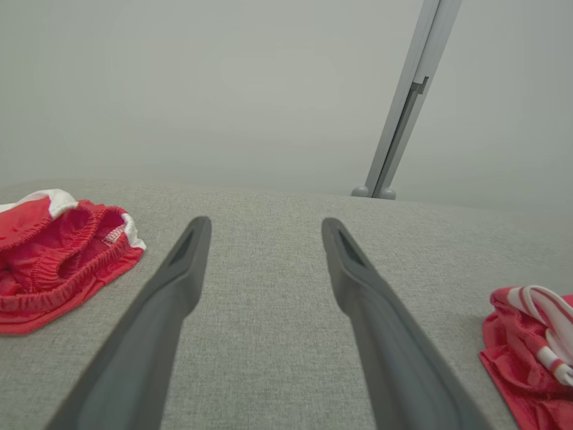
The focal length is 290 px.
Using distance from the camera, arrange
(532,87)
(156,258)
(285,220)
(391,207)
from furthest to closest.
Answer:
(532,87) → (391,207) → (285,220) → (156,258)

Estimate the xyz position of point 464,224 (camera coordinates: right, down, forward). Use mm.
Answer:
(231, 13, 385)

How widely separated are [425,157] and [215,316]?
0.64 metres

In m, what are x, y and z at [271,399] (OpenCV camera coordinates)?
(-0.009, 0.109, 0.172)

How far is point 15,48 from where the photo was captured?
1.638 ft

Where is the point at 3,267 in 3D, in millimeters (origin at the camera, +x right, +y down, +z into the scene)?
(-198, 37, 189)

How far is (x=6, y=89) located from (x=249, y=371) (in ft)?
2.44

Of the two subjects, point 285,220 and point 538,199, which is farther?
point 538,199

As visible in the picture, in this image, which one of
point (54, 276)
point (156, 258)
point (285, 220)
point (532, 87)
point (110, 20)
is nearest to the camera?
point (54, 276)

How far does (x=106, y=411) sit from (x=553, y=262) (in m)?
0.44

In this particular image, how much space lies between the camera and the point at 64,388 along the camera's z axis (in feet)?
0.52

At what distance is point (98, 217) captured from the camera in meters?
0.23

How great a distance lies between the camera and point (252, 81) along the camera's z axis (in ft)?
1.86

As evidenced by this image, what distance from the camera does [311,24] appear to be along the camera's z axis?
0.52 m

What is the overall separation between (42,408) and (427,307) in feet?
0.89

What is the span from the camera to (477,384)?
0.20 metres

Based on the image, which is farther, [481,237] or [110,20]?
[110,20]

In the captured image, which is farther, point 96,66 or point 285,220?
point 96,66

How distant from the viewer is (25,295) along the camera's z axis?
0.562ft

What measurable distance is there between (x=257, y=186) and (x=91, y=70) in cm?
41.3

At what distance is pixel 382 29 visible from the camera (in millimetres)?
528

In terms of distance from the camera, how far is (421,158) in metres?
0.69

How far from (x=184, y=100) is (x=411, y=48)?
1.505 feet
